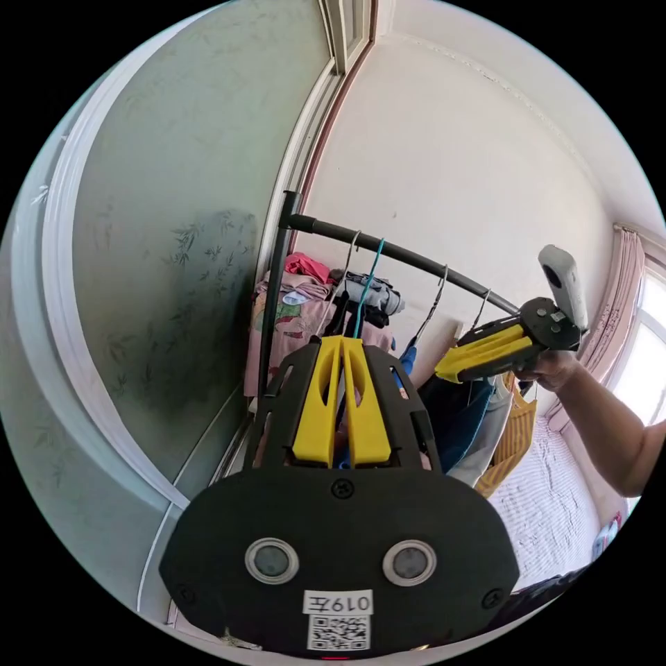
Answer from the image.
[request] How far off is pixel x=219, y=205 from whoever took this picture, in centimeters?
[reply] around 37.6 centimeters
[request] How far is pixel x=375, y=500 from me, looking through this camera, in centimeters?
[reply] around 4.2 centimeters
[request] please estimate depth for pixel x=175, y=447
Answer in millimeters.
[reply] around 435 millimeters
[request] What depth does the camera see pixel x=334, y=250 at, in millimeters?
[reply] around 887 millimeters
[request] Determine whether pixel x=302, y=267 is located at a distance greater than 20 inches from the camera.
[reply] yes
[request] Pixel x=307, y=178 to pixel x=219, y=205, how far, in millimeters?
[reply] around 523 millimeters
